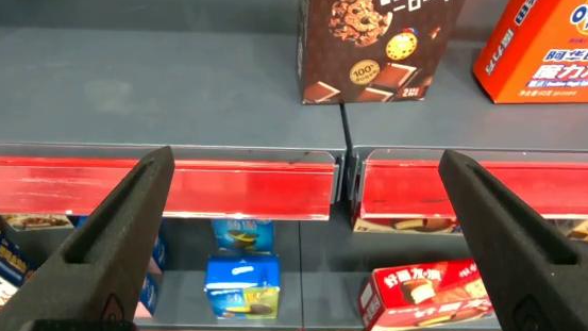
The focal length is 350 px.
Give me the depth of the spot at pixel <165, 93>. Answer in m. 0.256m
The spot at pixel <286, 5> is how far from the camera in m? 0.350m
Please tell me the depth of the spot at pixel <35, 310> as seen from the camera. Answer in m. 0.064m
